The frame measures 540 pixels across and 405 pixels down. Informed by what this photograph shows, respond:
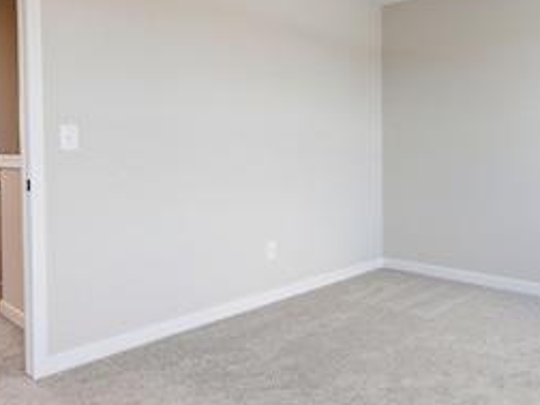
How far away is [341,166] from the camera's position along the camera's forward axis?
164 inches

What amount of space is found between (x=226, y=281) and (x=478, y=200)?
6.48 ft

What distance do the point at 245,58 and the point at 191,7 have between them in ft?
1.57

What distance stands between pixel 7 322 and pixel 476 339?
285cm

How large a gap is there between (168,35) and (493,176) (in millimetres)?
2487

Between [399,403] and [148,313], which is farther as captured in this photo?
[148,313]

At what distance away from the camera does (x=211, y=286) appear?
339 cm

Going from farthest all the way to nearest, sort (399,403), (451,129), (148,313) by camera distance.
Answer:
(451,129) > (148,313) > (399,403)

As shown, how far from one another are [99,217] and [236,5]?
1563 millimetres

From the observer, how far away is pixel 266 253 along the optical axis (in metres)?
3.69

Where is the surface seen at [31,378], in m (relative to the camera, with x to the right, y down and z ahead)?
(-1.07, 0.80, 2.72)

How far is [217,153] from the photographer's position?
334cm

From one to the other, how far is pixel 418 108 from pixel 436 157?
44 cm

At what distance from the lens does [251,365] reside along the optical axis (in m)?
2.70

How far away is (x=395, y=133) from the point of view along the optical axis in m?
4.39

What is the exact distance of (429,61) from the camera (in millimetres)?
4054

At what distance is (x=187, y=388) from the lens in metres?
2.50

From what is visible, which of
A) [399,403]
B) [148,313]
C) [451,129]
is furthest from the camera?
[451,129]

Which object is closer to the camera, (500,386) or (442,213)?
(500,386)

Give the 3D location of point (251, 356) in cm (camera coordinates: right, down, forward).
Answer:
(-6, 78, 281)

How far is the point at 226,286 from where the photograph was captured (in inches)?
137

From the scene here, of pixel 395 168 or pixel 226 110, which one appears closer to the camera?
pixel 226 110

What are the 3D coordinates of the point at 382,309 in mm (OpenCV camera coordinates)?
(772, 693, 3442)
